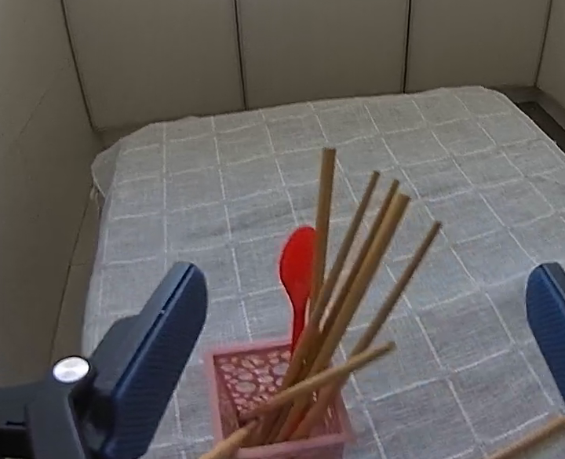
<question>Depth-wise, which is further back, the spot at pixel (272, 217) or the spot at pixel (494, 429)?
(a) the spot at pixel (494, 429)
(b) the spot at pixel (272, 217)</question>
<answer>(b)</answer>
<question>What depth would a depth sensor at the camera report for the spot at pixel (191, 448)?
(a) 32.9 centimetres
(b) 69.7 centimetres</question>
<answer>(a)</answer>
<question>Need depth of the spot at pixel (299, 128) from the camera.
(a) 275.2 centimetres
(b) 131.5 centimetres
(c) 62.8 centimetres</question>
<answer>(c)</answer>
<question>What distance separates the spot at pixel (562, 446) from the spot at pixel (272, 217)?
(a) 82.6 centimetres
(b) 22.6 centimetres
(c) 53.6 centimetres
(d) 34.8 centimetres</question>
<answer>(d)</answer>
